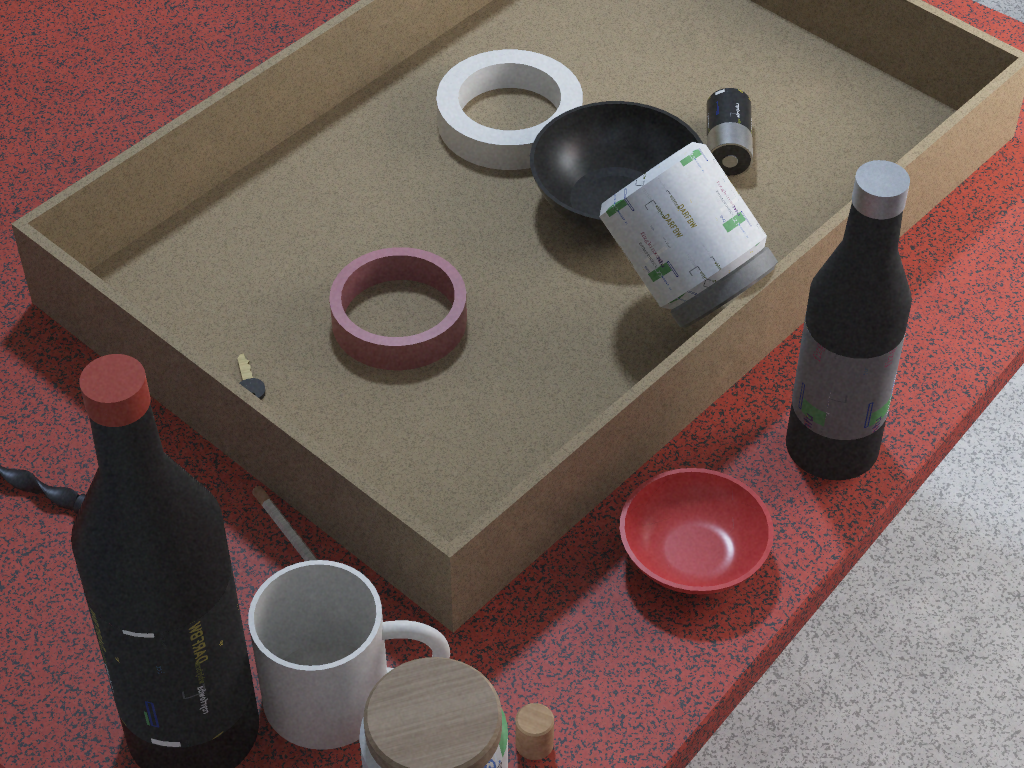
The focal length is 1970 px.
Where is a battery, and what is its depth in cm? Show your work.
Location: (730, 130)
Endpoints: (707, 133), (751, 131)
Size in pixels = sqrt((751 - 707)**2 + (133 - 131)**2) = 44 px
Actual size ~ 3.1 cm
Depth = focal length * actual size / size in pixels = 1970 * 3.1 / 44 = 138.8 cm
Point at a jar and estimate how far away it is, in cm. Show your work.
Location: (688, 234)
Endpoints: (646, 172), (731, 298)
Size in pixels = sqrt((731 - 646)**2 + (298 - 172)**2) = 152 px
Actual size ~ 9.6 cm
Depth = focal length * actual size / size in pixels = 1970 * 9.6 / 152 = 124.4 cm
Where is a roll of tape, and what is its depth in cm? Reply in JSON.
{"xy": [498, 76], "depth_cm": 148.7}
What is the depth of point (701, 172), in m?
1.252
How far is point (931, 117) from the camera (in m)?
1.474
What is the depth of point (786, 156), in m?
1.446
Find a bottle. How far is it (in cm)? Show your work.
Location: (853, 334)
Endpoints: (806, 311), (905, 328)
Size in pixels = sqrt((905 - 806)**2 + (328 - 311)**2) = 100 px
Actual size ~ 5.9 cm
Depth = focal length * actual size / size in pixels = 1970 * 5.9 / 100 = 116.2 cm
